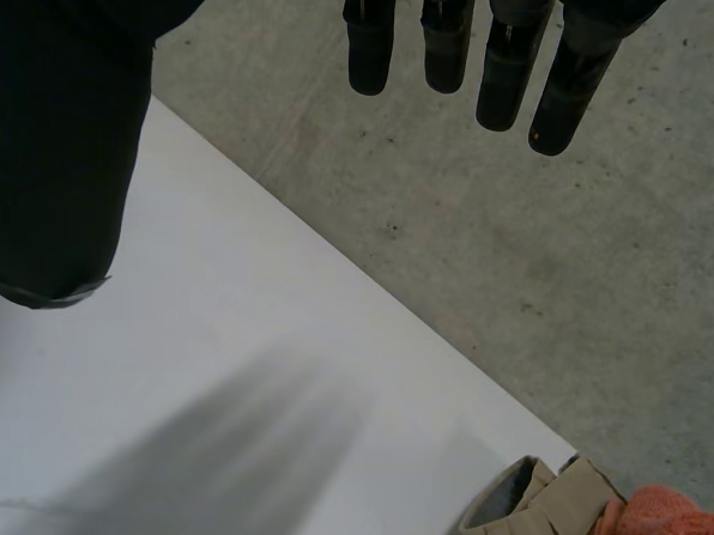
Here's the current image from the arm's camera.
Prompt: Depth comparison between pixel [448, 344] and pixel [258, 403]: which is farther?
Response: pixel [448, 344]

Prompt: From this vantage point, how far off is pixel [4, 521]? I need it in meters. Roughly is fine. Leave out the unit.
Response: 0.19

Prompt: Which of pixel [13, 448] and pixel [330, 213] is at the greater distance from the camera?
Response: pixel [330, 213]

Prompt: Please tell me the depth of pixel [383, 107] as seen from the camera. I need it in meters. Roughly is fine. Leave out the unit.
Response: 0.62

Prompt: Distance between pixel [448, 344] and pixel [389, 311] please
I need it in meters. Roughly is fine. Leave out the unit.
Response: 0.10

